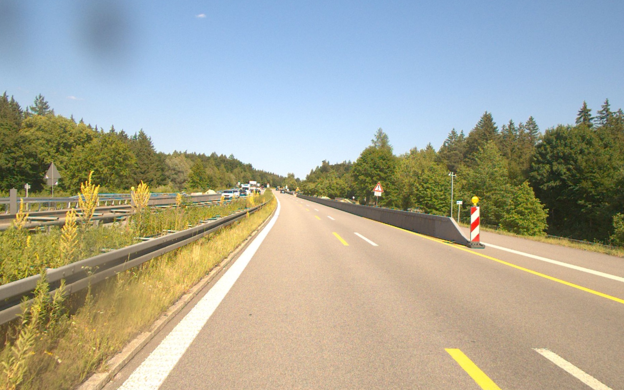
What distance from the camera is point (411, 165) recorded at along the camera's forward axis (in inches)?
2285

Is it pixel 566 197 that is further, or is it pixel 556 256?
pixel 566 197

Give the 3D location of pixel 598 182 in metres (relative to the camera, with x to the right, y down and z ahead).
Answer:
(28.39, -1.17, 57.27)

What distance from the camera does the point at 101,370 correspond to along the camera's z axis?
4.76 m

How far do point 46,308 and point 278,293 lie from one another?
467 centimetres

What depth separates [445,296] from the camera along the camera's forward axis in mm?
8838

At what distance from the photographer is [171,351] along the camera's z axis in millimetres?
5699

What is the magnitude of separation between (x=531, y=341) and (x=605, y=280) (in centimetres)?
551

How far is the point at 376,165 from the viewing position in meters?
77.8

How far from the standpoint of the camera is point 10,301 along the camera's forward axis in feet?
14.9

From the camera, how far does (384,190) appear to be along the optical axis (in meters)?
63.9

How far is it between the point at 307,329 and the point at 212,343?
1.18 meters

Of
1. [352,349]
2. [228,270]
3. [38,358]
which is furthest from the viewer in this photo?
[228,270]

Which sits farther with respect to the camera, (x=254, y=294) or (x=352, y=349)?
(x=254, y=294)

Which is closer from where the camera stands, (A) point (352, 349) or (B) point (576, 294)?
(A) point (352, 349)

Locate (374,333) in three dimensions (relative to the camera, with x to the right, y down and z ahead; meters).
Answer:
(0.69, 1.48, 6.46)

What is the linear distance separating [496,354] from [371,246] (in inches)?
461

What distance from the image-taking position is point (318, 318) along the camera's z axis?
7.22 metres

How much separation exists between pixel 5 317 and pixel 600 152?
66530 mm

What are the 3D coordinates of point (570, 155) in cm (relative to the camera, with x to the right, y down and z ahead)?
(2791, -406, 6235)

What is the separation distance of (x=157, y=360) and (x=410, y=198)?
53.8m

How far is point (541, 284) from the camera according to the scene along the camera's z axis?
33.0ft

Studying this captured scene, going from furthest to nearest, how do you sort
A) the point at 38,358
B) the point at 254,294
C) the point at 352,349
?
1. the point at 254,294
2. the point at 352,349
3. the point at 38,358
